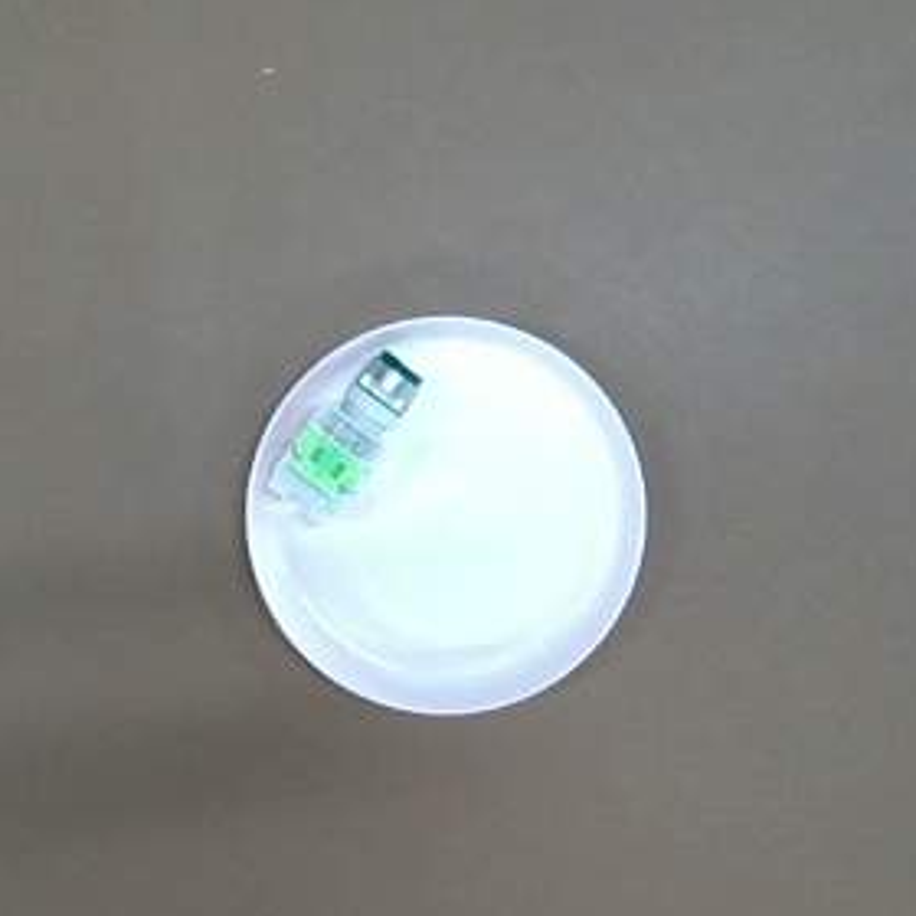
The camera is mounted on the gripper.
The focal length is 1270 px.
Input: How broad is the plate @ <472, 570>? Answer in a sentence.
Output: For the plate @ <472, 570>, the width is 18.6 centimetres.
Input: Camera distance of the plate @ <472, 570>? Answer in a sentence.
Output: From where the picture was taken, the plate @ <472, 570> is about 60.1 centimetres away.
